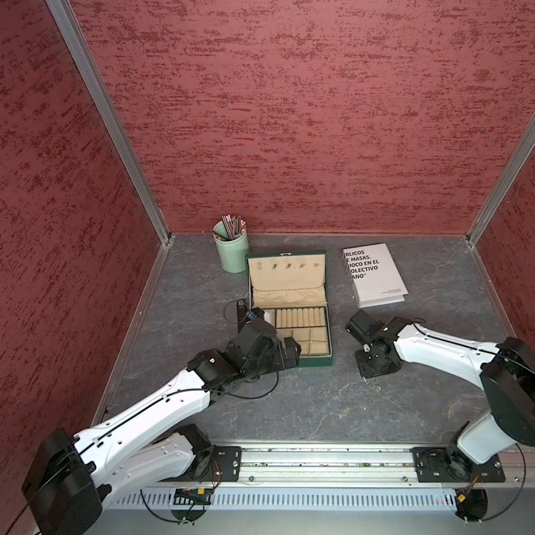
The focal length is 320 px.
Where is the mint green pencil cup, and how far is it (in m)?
(233, 253), 1.032 m
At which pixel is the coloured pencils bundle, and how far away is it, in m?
(234, 226), 1.061 m
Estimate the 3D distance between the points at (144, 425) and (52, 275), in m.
0.466
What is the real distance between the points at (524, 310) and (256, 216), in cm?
94.1
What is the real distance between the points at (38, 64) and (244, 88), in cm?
43.7
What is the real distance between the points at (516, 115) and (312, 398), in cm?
97.3
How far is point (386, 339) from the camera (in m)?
0.632
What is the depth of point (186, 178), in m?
1.075
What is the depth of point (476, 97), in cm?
87.4
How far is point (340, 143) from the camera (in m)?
0.974
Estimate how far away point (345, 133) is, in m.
0.946
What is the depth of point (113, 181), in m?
0.950
